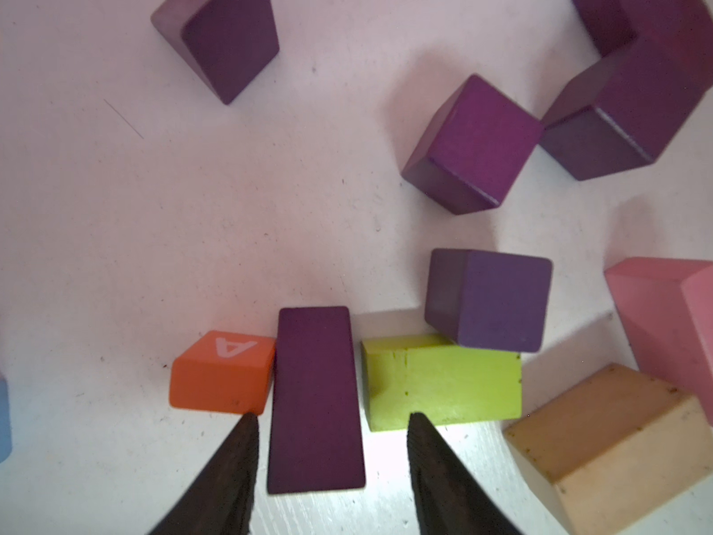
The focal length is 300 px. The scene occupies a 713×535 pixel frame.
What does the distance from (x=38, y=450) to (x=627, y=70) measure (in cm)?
25.3

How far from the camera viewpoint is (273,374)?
0.11 metres

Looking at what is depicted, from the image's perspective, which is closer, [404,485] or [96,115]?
[96,115]

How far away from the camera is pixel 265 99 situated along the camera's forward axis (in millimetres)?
115

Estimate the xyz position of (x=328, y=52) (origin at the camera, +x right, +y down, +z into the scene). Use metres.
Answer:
(-0.012, -0.080, 0.118)

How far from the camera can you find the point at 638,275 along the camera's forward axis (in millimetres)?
129

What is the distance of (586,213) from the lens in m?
0.14

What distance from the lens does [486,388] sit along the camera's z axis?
12.1 cm

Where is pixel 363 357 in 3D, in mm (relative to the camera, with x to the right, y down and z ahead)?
(2, 34, 122)

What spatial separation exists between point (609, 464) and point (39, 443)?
8.48 inches

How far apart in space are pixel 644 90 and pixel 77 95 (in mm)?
201

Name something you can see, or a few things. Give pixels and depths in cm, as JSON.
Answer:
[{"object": "flat dark-purple brick", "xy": [315, 397], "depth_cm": 10.2}, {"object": "lime block", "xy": [440, 379], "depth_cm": 11.8}, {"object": "orange block", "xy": [222, 374], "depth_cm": 9.2}]

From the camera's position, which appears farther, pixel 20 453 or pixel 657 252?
pixel 657 252

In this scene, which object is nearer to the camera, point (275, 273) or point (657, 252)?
point (275, 273)

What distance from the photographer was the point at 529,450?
126 mm

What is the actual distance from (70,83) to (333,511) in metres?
0.19

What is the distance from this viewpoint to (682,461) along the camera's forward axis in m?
0.12

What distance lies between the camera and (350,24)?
118 millimetres
